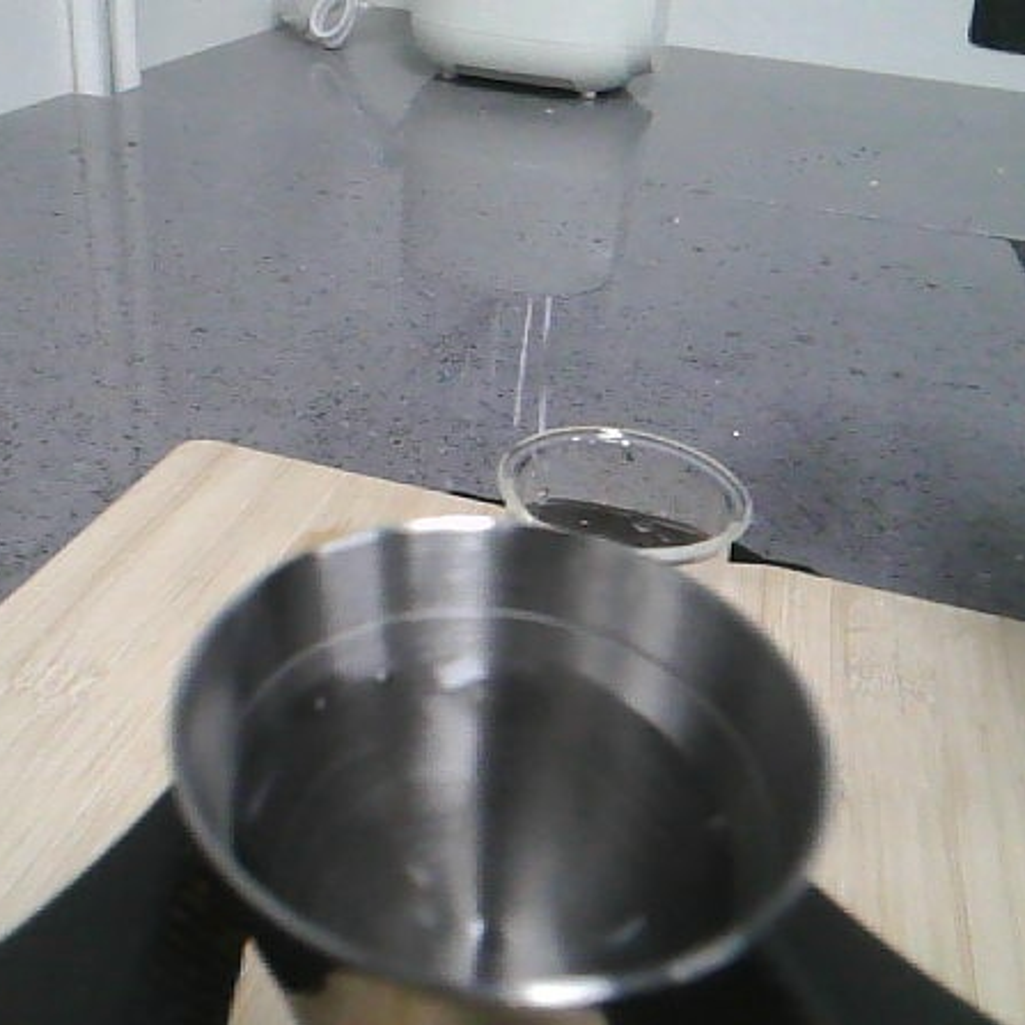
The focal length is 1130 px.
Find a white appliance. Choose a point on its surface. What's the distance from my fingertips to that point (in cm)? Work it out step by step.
Where the fingertips would meet: pixel (437, 825), depth ≈ 11.6 cm
White appliance: pixel (585, 47), depth ≈ 91.5 cm
Forward = object depth − fingertip depth = 91.5 − 11.6 = 79.9 cm
Right of the fingertips ≈ 11.6 cm
Down from the fingertips ≈ -40.1 cm
Straight-line distance = √(forward² + right² + down²) = √(79.9² + 11.6² + (-40.1)²) = 90.1 cm
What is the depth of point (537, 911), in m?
0.115
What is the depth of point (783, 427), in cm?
43.8
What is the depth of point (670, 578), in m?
0.102
